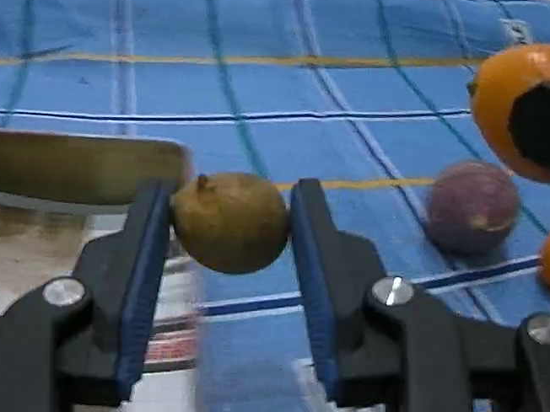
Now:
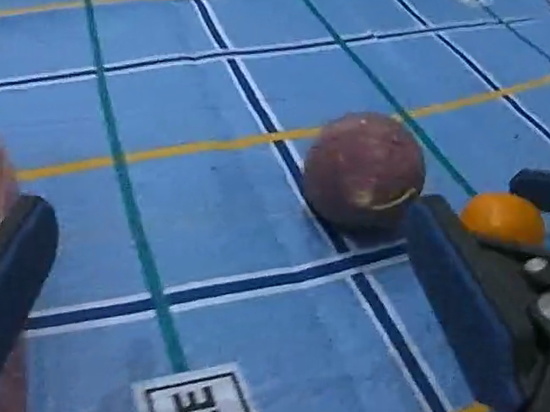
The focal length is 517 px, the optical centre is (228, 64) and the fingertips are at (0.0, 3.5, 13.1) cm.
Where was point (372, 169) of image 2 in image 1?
[485, 200]
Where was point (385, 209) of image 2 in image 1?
[496, 231]
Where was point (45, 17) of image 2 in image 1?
[179, 67]
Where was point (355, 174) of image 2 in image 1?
[471, 203]
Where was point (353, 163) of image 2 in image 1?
[469, 195]
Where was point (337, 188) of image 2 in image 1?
[455, 214]
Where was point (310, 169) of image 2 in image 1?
[431, 202]
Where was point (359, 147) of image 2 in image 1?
[474, 183]
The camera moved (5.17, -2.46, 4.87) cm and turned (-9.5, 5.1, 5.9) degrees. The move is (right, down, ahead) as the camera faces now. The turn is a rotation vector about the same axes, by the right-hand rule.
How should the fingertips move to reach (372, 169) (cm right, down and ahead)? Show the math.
In image 1: (485, 200)
Lens distortion: too large to triangulate
Depth: about 19.0 cm
Right of the camera: about 5.5 cm
Down from the camera: about 4.0 cm
Offset = (right, down, depth) - fingertips = (5.5, 4.0, 19.0) - (0.0, 3.5, 13.1) = (5.5, 0.5, 5.9) cm
If I closed now, would that point be between the fingertips? no
